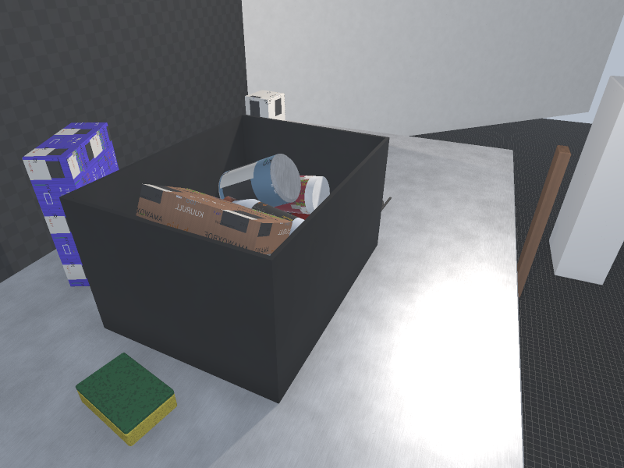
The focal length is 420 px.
Is the spot at pixel x=299, y=163 farther from the camera than the can at x=263, y=181, or is it the other way around? Answer: The spot at pixel x=299, y=163
Which has the larger distance to the camera, the spot at pixel x=251, y=161 or the box at x=213, y=218? Answer: The spot at pixel x=251, y=161
From where the camera sits, does the spot at pixel x=25, y=71 lie nearer than the sponge at x=127, y=398? Answer yes or no. Answer: No
The spot at pixel x=157, y=322 — depth? [cm] Round it. Answer: 55 centimetres
distance camera the spot at pixel x=203, y=354
[cm] Round it. Answer: 54 centimetres
How far away from the viewer does the spot at pixel x=295, y=360 sit? [cm] Round it. Answer: 54 centimetres
Estimate depth: the spot at pixel x=448, y=415. [cm] Round it. Answer: 51 centimetres
